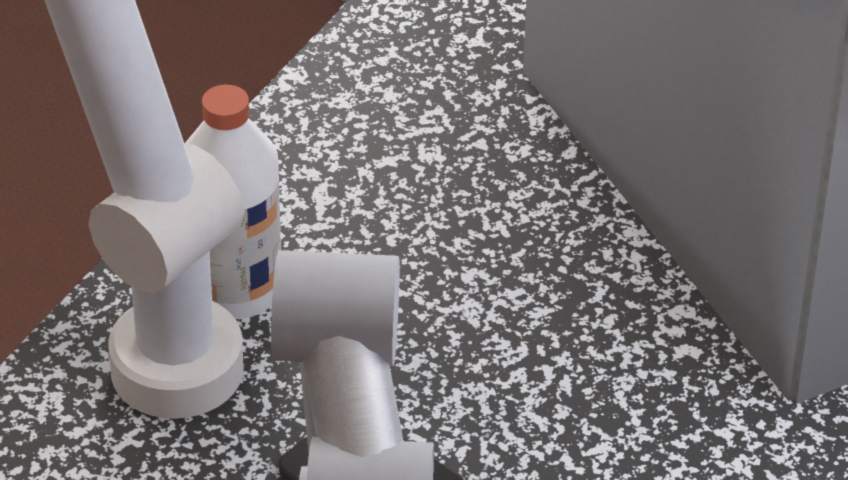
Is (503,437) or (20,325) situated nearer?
(503,437)

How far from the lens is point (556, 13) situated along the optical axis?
6.867ft

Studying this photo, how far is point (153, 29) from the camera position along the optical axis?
3542mm

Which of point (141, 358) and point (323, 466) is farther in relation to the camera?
point (141, 358)

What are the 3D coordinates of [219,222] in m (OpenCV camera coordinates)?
(-0.128, -0.011, 1.850)

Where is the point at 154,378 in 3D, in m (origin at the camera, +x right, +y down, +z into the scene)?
(-0.174, 0.090, 1.908)

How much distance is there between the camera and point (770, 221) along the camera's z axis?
1888 millimetres

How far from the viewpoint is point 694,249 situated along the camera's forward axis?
78.99 inches

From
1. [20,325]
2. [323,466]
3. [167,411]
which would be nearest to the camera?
[323,466]

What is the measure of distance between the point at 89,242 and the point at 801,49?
1.62 metres

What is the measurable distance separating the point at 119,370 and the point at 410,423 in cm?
19.3

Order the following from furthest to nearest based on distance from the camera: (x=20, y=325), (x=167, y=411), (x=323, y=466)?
1. (x=20, y=325)
2. (x=167, y=411)
3. (x=323, y=466)

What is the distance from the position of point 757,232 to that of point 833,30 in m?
0.21

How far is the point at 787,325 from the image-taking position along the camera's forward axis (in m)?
1.91

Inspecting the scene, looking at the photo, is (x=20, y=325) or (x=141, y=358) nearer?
(x=141, y=358)

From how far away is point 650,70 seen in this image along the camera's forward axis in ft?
6.50

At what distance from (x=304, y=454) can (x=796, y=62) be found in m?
0.41

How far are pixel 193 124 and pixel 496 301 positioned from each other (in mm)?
1455

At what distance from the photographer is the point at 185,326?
1894 millimetres

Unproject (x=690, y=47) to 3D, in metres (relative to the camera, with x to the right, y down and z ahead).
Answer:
(0.173, -0.125, 1.914)

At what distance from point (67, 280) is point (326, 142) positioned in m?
1.16

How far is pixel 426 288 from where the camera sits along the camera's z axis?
2.02 m

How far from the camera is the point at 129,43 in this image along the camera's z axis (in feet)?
5.82
